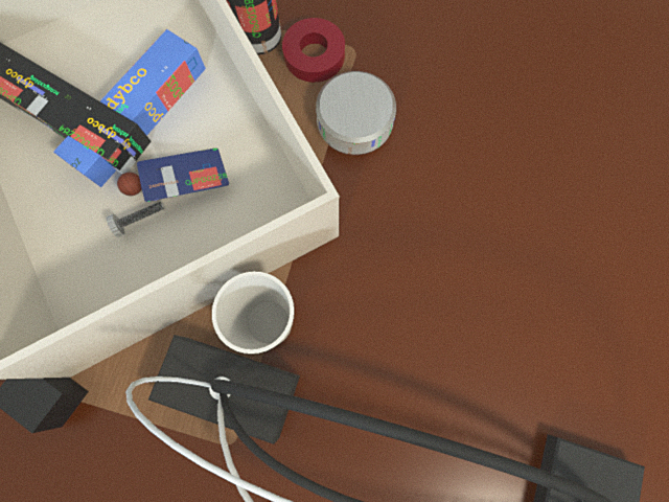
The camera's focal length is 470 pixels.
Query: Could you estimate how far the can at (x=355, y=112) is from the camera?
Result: 49.6 cm
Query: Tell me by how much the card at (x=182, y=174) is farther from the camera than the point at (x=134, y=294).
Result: 13.3 cm
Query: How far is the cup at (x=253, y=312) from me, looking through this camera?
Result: 47.7 cm
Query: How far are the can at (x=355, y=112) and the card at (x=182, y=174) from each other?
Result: 19.3 cm
